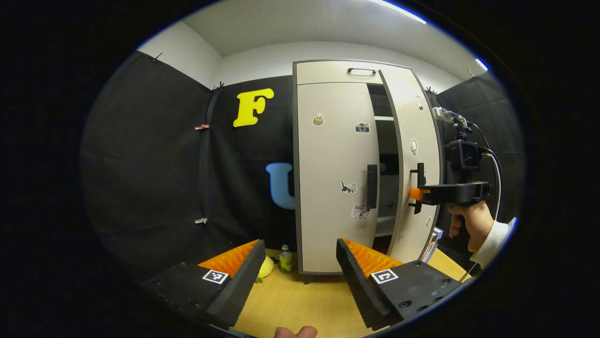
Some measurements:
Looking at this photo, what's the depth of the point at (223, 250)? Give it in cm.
It's 89.3 cm away.

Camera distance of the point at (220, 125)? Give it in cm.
Its depth is about 89.2 cm.

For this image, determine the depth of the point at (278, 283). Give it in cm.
53.7 cm or so.

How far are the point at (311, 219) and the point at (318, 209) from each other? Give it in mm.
Just about 50 mm.

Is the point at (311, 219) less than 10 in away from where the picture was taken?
no

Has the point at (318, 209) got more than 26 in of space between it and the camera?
no

